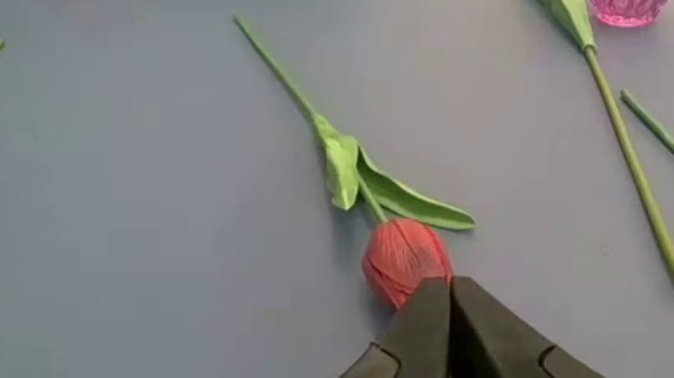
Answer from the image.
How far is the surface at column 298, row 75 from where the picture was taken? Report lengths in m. Roughly 0.353m
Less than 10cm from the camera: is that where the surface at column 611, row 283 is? No
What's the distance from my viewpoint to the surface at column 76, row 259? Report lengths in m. Roughly 0.256m
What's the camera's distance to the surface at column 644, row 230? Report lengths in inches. Roughly 8.1in
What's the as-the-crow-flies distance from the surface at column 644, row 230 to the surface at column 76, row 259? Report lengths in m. Roughly 0.255m
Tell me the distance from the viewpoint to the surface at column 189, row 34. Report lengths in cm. Roughly 42.8cm
